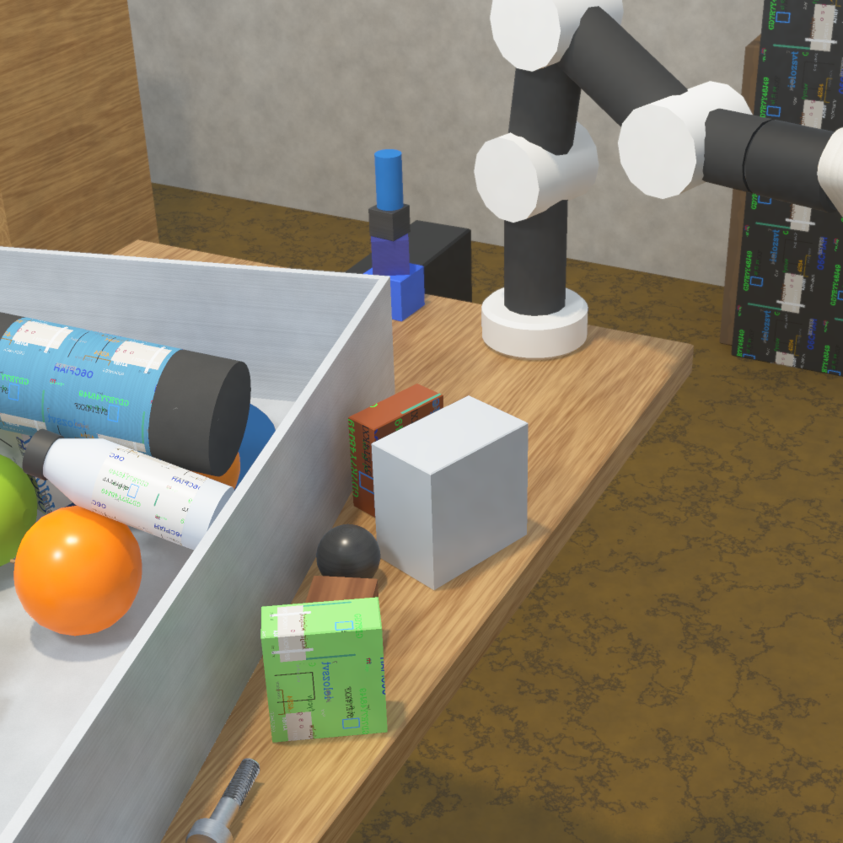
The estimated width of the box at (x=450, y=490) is 0.107 m.
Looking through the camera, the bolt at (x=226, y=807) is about 0.726 m away.
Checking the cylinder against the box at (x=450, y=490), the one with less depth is the box.
